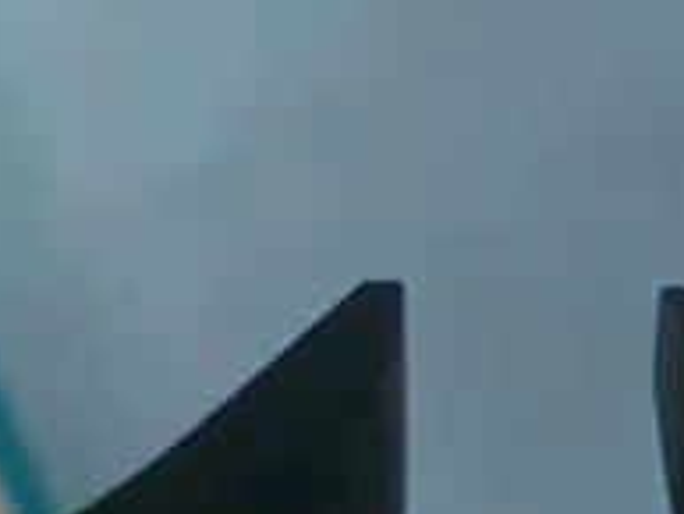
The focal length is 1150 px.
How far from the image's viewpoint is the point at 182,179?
164 millimetres

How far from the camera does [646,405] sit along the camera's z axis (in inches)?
5.58

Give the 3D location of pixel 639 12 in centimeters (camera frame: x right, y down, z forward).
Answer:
(3.6, -3.0, 13.6)

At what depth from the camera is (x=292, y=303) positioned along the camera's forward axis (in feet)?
0.523

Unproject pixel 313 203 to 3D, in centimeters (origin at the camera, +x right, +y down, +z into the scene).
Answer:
(-0.3, -0.7, 15.6)

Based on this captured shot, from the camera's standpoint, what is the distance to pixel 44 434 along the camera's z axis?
17.9 centimetres

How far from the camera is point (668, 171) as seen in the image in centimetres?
13.7

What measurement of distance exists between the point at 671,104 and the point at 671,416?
50 millimetres

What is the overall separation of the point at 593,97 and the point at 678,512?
59mm

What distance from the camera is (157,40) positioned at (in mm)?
163

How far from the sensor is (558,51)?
0.140 m

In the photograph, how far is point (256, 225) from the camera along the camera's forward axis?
0.525 feet

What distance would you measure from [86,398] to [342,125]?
0.191ft

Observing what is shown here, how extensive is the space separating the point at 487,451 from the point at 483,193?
0.034m

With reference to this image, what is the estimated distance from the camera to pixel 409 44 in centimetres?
14.8

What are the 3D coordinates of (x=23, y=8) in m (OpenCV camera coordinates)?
(-0.047, -0.037, 0.171)
